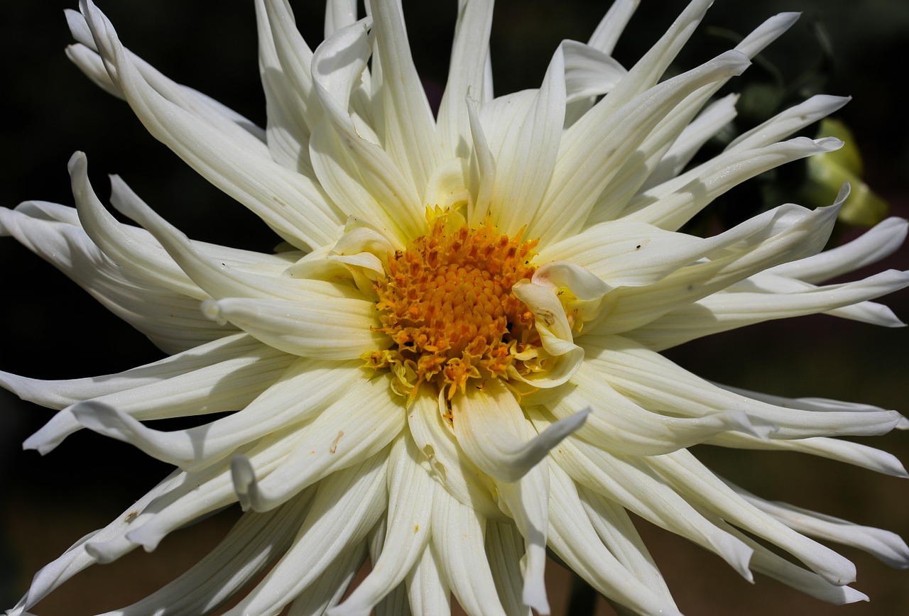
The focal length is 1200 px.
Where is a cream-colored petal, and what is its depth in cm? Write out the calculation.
Position in the image: (707, 396)
Opposite edges: (587, 360), (887, 431)
Apparent size = √((887 - 587)² + (431 - 360)²) = 308 px
Physical size ≈ 4.0 cm
Distance from the camera = focal length · physical size / apparent size = 1200 · 4.0 / 308 = 15.6 cm
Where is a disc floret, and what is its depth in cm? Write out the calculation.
Position in the image: (455, 306)
Opposite edges: (410, 395), (496, 228)
Apparent size = √((496 - 410)² + (395 - 228)²) = 188 px
Physical size ≈ 2.6 cm
Distance from the camera = focal length · physical size / apparent size = 1200 · 2.6 / 188 = 16.6 cm
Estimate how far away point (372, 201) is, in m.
0.166
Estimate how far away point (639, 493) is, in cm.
15.2
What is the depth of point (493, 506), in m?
0.152
